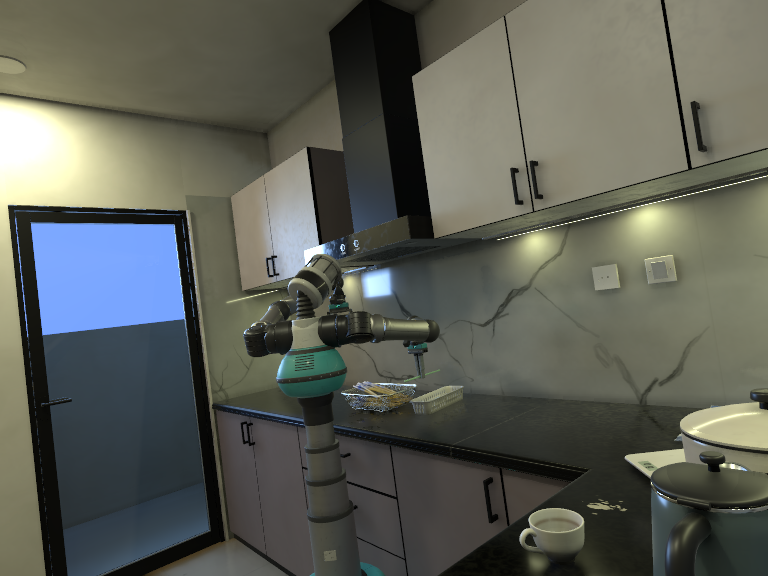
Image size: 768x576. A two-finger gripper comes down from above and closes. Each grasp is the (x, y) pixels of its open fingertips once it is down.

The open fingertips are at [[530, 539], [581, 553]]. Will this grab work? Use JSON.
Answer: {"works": true}

